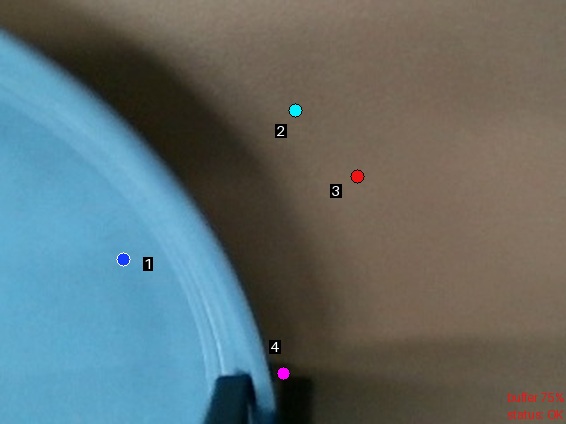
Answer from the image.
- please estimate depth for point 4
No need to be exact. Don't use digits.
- Seventeen centimetres
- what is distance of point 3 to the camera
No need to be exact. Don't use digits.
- Fifteen centimetres
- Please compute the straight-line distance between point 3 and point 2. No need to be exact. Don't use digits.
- Two centimetres
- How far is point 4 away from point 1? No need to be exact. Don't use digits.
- Five centimetres
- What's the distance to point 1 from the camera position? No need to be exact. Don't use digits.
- Sixteen centimetres
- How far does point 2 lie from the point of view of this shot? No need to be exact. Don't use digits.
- Fourteen centimetres
